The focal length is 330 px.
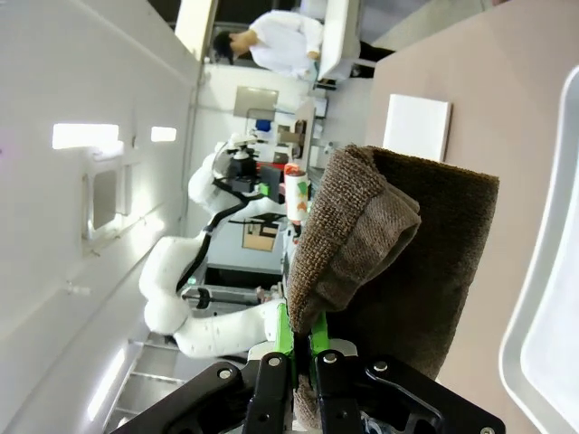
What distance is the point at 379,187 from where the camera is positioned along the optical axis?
107 mm

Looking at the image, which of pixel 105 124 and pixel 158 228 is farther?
pixel 158 228

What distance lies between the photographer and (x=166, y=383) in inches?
130.14

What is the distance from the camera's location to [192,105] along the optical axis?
17.645 feet

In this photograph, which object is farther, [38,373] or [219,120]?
[219,120]

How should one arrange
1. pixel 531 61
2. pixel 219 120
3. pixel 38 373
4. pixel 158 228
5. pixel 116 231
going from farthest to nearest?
pixel 219 120 → pixel 158 228 → pixel 116 231 → pixel 38 373 → pixel 531 61

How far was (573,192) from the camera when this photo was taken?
24.7 cm

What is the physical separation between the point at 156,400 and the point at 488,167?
3716mm

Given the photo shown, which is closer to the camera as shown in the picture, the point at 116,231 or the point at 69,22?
the point at 69,22

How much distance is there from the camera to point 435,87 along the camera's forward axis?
0.56m

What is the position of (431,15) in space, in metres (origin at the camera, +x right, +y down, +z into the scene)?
(1.166, -1.713, 2.169)

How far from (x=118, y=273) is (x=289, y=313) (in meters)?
3.62

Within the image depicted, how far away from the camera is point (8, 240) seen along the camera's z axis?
4.847 feet

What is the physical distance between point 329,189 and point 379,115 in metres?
0.85

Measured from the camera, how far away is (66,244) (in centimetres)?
218.5

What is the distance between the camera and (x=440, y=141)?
0.53 meters

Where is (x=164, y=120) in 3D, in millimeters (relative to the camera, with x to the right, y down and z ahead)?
(-1744, -1433, 4237)

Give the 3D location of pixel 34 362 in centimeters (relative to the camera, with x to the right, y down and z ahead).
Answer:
(-174.5, 94.9, 163.1)

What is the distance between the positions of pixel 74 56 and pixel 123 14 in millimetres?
927

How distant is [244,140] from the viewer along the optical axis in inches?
35.00

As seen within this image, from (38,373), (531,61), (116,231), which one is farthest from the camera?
(116,231)

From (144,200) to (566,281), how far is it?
164.20 inches

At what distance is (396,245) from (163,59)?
458.6 cm
